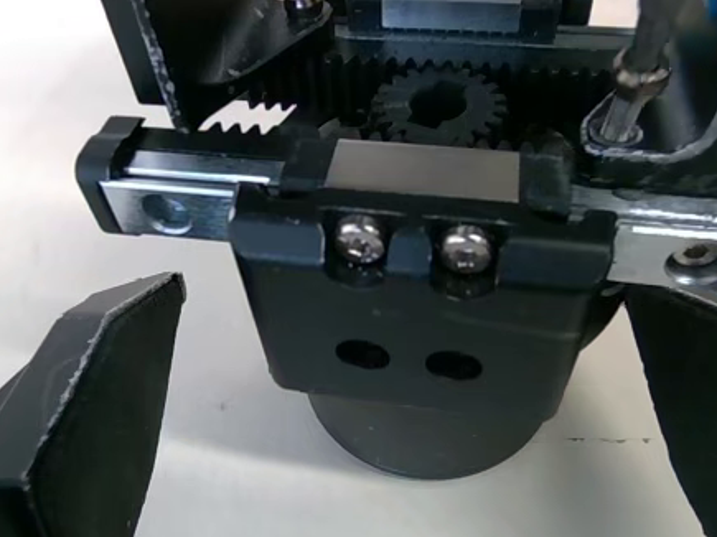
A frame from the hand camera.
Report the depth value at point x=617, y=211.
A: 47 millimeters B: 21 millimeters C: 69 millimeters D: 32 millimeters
C
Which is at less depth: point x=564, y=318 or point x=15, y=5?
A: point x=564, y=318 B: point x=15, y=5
A
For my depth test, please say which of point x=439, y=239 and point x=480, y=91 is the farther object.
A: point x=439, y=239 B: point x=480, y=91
B
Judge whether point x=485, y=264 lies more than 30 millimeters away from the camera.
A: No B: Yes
B
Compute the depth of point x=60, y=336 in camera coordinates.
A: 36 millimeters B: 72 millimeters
B
